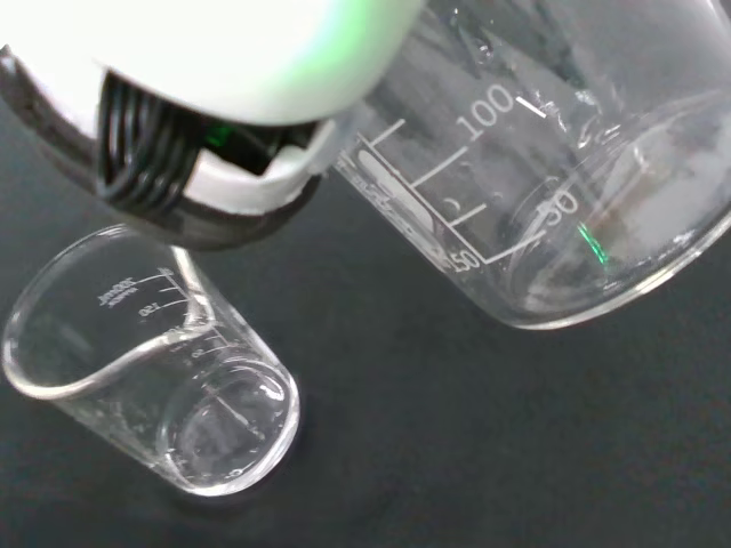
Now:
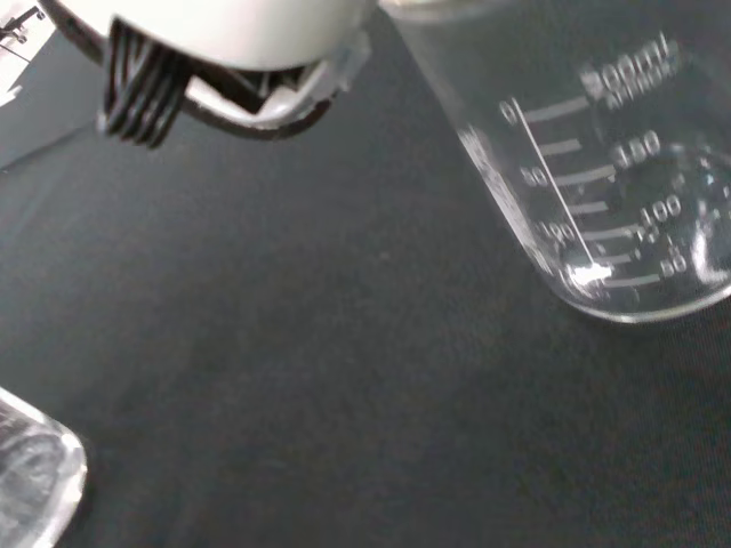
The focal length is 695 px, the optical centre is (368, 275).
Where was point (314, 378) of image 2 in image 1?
[540, 387]
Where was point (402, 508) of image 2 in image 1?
[642, 528]
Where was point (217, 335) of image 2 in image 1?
[427, 314]
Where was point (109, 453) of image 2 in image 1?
[322, 398]
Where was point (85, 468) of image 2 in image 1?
[299, 407]
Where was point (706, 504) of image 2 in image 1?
out of view
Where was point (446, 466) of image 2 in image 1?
[683, 502]
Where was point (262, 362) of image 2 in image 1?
[481, 356]
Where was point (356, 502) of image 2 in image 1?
[595, 512]
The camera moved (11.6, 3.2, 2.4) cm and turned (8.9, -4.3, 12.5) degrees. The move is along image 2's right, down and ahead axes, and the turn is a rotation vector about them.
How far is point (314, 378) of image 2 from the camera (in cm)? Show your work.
In image 1: (540, 387)
Lens distortion: small
Corrected for the turn = (540, 387) rotated by (-8.9, 4.3, -12.5) degrees = (637, 456)
Parallax in x = 637 − 314 = 323 px
Pixels from centre = 637 − 368 = 269 px
Depth = (focal length × move right − pixels from centre × move ahead) / parallax = (695 × 11.6 − 269 × 2.4) / 323 = (8062 − 645.6) / 323 = 7416.4 / 323 = 23.0 cm
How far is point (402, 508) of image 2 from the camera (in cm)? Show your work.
In image 1: (642, 528)
Lens distortion: small
Corrected for the turn = (642, 528) rotated by (-8.9, 4.3, -12.5) degrees = (792, 590)
Parallax in x = 792 − 402 = 390 px
Pixels from centre = 792 − 368 = 424 px
Depth = (focal length × move right − pixels from centre × move ahead) / parallax = (695 × 11.6 − 424 × 2.4) / 390 = (8062 − 1017.6) / 390 = 7044.4 / 390 = 18.1 cm
